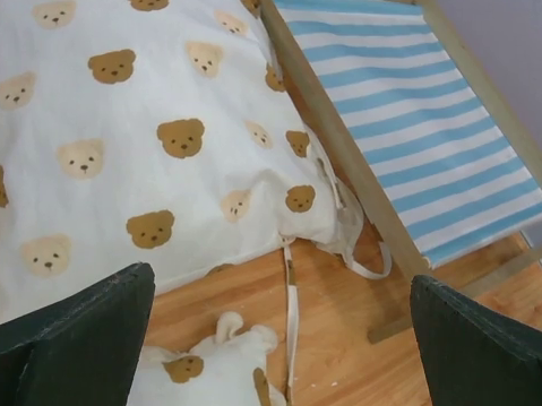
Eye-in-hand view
Input: Give the depth of point (324, 22) relative to the camera. No need to be exact.
Output: 62 cm
Input: How far back from the lens is point (136, 235)? No need to be exact.
Output: 37 cm
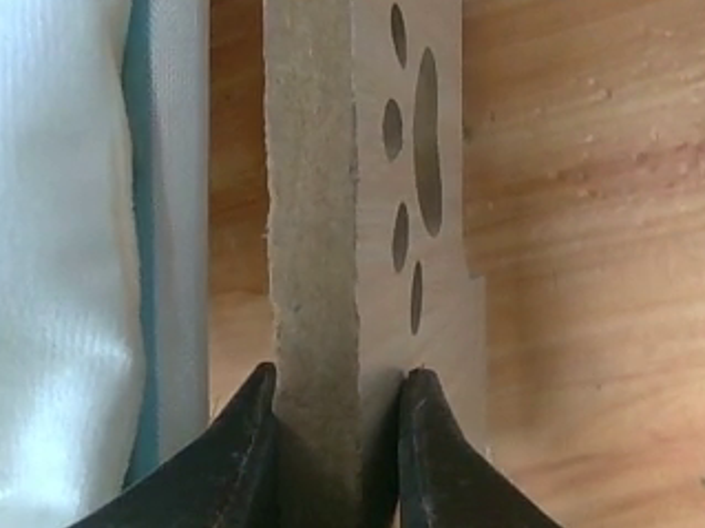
Input: Give the depth of point (246, 29) relative to the camera. No need to be exact.
Output: 29 cm
Input: How far back from the lens is point (624, 266)? No need to be exact.
Output: 27 cm
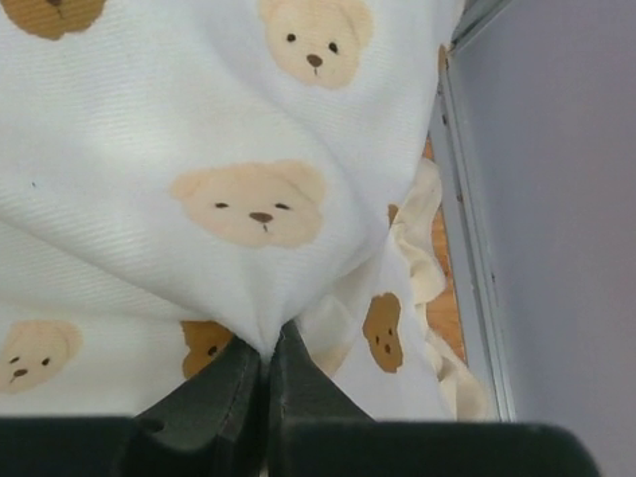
Input: Give the depth of point (471, 272) relative to the camera. No need to be exact.
Output: 56 cm
Input: How far back from the lens is point (121, 66)? No need to be exact.
Output: 12 cm
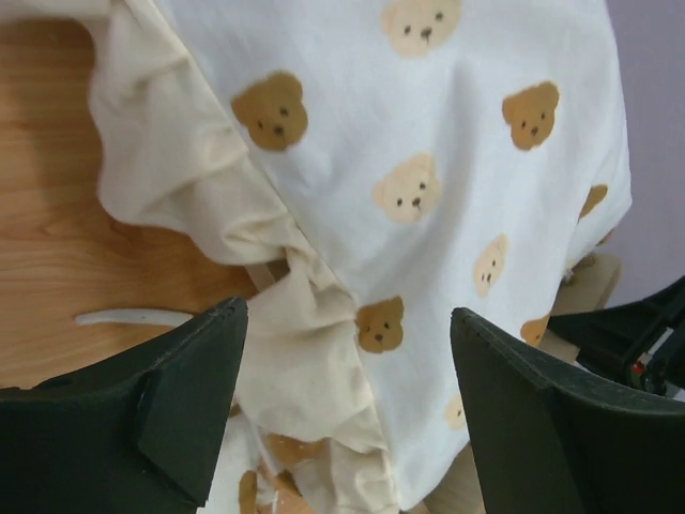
Input: Give the depth of point (454, 220) relative to the camera. No need to be exact.
Output: 22 cm
Input: How far back from the lens is point (77, 124)? No need to be exact.
Output: 29 cm
